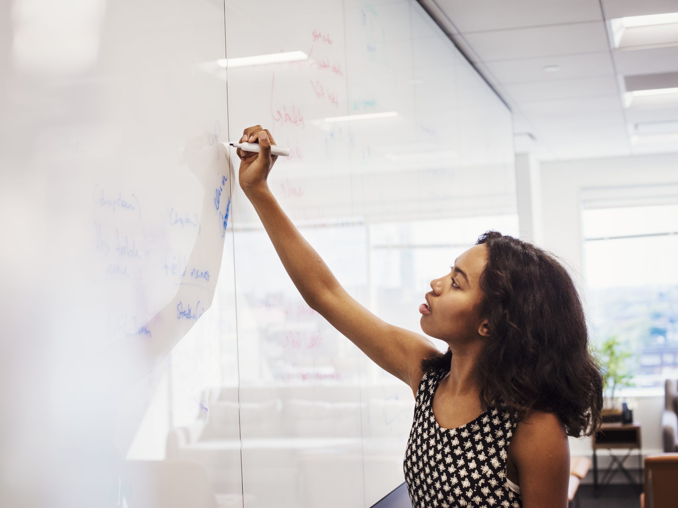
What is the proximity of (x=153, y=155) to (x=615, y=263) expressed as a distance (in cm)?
651

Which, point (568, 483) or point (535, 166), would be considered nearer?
point (568, 483)

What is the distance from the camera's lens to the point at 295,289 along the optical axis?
1564 millimetres

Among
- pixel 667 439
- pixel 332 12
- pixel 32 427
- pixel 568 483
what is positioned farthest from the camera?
pixel 667 439

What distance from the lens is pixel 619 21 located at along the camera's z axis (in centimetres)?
320

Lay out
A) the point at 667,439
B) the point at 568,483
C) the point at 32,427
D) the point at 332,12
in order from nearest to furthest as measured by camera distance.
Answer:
the point at 32,427 < the point at 568,483 < the point at 332,12 < the point at 667,439

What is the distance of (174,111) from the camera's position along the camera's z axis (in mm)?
1154

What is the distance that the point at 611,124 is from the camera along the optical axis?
5.18 meters

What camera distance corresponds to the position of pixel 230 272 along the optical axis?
131 centimetres

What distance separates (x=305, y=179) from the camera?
1.61 meters

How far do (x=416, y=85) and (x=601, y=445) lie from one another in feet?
14.9

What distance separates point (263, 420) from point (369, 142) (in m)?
0.93

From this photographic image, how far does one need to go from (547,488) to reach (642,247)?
20.3ft

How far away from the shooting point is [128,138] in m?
1.04

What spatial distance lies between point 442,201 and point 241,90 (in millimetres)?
1515

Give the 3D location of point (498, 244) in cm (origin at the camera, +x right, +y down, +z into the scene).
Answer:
(31, -2, 137)

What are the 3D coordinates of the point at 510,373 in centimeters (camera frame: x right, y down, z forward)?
(31, 22, 128)

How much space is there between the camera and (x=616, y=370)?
6.42 metres

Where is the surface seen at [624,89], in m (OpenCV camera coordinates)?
(1.69, -0.97, 4.16)

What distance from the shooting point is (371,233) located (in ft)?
6.60

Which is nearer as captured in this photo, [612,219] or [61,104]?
[61,104]

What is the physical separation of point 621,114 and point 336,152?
3.73 metres

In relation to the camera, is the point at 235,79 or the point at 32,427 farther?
the point at 235,79
